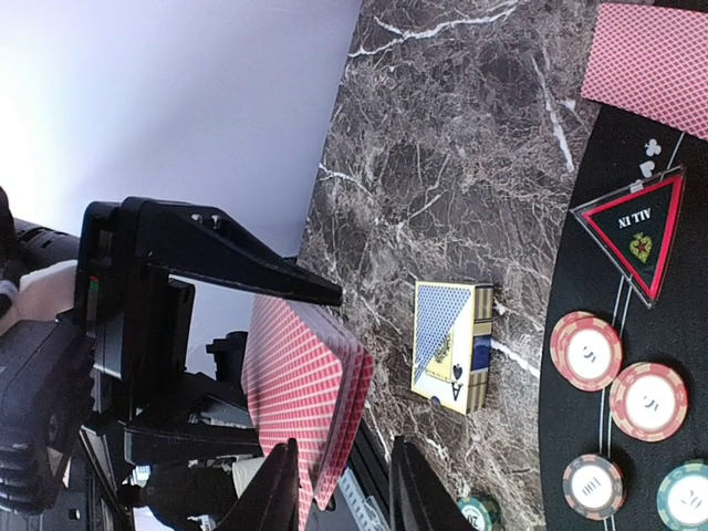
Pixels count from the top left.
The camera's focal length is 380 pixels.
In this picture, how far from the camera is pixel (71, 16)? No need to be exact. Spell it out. Thirty-two centimetres.
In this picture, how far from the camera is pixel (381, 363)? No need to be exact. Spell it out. Thirty-eight centimetres.
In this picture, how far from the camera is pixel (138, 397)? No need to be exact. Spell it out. Fifteen centimetres.
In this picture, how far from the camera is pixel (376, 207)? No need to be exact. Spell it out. Thirty-nine centimetres.
